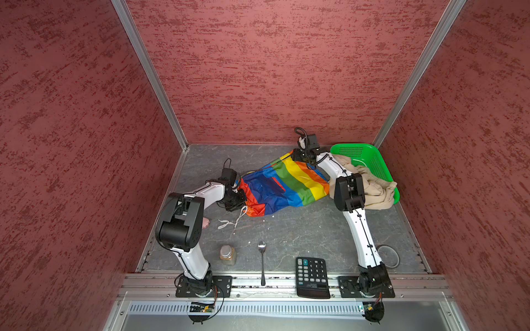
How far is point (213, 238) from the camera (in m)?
0.87
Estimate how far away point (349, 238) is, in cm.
88.1
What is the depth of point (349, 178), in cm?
72.5
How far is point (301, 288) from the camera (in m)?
0.73
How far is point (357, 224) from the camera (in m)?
0.69
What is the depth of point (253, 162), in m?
1.15
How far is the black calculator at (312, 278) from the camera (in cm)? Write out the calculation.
True span ≈ 12.1 cm
Opposite edges: (296, 278), (328, 277)
Span in the image = √((328 - 296)² + (278 - 277)²) = 32 px
Focal length ≈ 200 px
Distance = focal length × true span / span in the image = 200 × 12.1 / 32 = 75.6 cm
